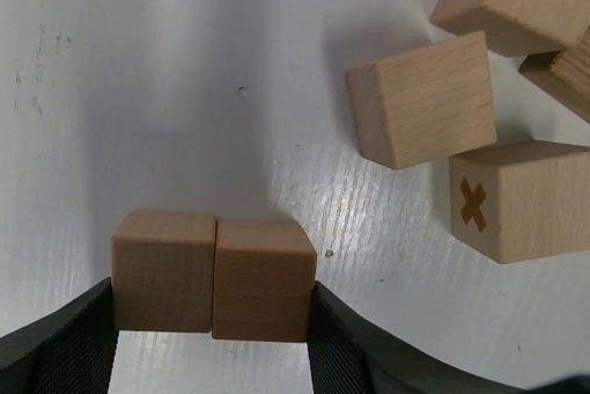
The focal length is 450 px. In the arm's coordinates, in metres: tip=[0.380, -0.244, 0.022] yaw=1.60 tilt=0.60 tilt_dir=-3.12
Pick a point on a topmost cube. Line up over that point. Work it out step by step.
Topmost cube: pixel (535, 4)
Going straight down, the gripper lands at: (212, 289)
Gap right in the image ~ 0.082 m
Gap up in the image ~ 0.084 m
Image right, in the arm's axes = (cos(yaw), sin(yaw)) = (cos(1.60), sin(1.60)) = (-0.029, 1.000)
Image up, in the arm's axes = (-sin(yaw), cos(yaw)) = (-1.000, -0.029)
Move = gap right * image right + gap up * image up = 0.082 * (-0.029, 1.000) + 0.084 * (-1.000, -0.029) = (-0.086, 0.080) m
New position = tip + move = (0.380, -0.244) + (-0.086, 0.080) = (0.294, -0.164) m
Distance to move = sqrt((-0.086)**2 + 0.080**2) = 0.117 m
Already lined up (within 0.02 m)? 0.117 >= 0.02, so no
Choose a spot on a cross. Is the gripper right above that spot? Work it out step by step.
Cross: pixel (476, 197)
Going straight down, the gripper lands at: (212, 289)
Gap right in the image ~ 0.082 m
Gap up in the image ~ 0.032 m
Image right, in the arm's axes = (cos(yaw), sin(yaw)) = (cos(1.60), sin(1.60)) = (-0.029, 1.000)
Image up, in the arm's axes = (-sin(yaw), cos(yaw)) = (-1.000, -0.029)
Move = gap right * image right + gap up * image up = 0.082 * (-0.029, 1.000) + 0.032 * (-1.000, -0.029) = (-0.034, 0.081) m
New position = tip + move = (0.380, -0.244) + (-0.034, 0.081) = (0.346, -0.163) m
Distance to move = sqrt((-0.034)**2 + 0.081**2) = 0.088 m
Lined up (within 0.02 m)? 0.088 >= 0.02, so no
